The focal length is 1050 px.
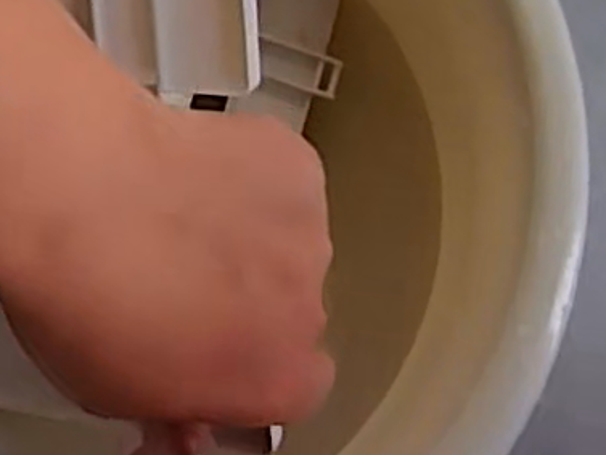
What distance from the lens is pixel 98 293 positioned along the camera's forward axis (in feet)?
0.78

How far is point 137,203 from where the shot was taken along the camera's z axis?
0.787 feet

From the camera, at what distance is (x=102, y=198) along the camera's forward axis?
0.764 feet

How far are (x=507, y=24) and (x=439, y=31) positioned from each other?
5.6 centimetres

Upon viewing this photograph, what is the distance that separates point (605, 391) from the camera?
53.6 cm

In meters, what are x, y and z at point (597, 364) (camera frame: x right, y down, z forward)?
(0.150, 0.069, 0.540)

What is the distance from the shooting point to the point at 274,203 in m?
0.26

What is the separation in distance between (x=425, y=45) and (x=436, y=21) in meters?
0.02

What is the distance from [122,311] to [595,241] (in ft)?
1.21

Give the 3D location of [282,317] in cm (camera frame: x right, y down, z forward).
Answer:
(-0.5, 2.2, 26.5)

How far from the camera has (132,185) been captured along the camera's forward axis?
23.9 cm

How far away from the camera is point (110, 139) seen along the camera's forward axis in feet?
0.77

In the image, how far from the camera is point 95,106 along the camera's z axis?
23.1 centimetres

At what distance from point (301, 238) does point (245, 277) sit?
1.9cm

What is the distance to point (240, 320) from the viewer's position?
258 mm

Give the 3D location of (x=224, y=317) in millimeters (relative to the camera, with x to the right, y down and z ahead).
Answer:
(-19, 22, 255)

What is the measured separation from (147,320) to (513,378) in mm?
168

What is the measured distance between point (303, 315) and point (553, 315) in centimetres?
13.7
